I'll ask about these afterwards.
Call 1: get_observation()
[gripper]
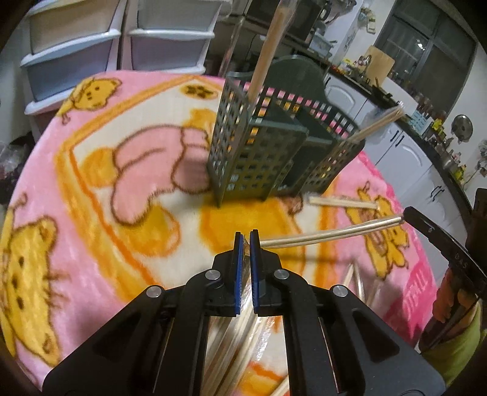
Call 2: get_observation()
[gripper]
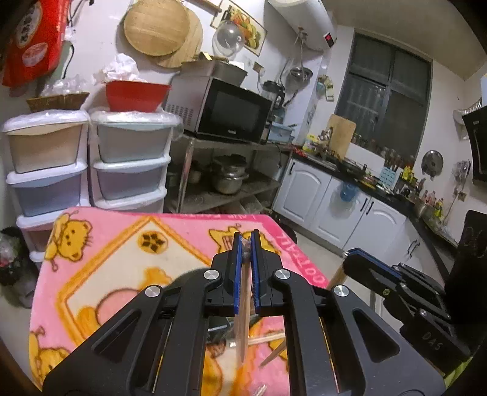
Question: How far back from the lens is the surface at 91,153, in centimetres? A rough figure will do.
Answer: Around 49 centimeters

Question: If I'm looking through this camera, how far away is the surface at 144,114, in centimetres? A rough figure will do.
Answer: Around 54 centimeters

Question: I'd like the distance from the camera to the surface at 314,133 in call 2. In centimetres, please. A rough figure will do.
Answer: Around 204 centimeters

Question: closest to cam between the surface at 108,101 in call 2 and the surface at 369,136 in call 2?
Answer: The surface at 108,101 in call 2

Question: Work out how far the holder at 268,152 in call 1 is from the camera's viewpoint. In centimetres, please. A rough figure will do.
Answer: Around 17 centimeters

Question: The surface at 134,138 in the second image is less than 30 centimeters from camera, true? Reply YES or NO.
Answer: NO

